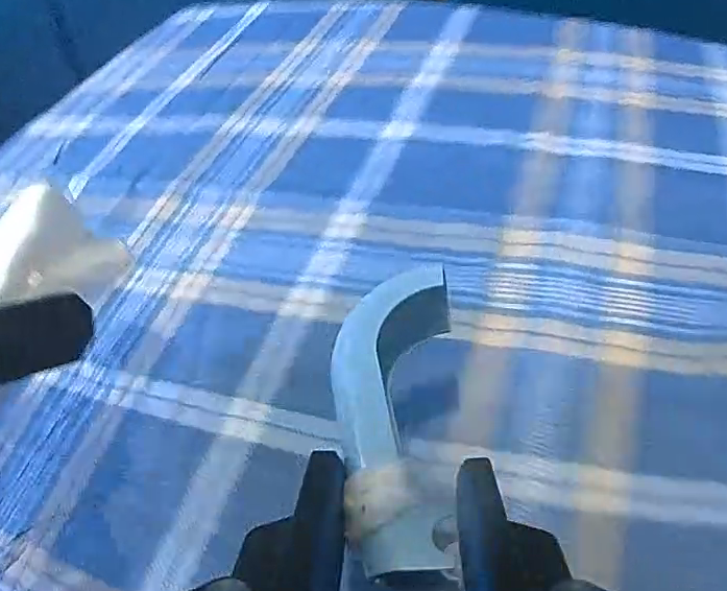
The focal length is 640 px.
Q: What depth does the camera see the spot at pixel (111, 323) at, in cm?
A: Roughly 22.6 cm.
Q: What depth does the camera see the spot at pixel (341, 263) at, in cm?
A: Roughly 22.7 cm.
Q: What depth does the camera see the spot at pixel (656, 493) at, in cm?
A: Roughly 14.7 cm.
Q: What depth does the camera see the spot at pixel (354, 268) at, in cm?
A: Roughly 22.4 cm.
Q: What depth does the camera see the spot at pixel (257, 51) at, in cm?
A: Roughly 37.3 cm.
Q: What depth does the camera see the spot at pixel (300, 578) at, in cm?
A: Roughly 8.1 cm.
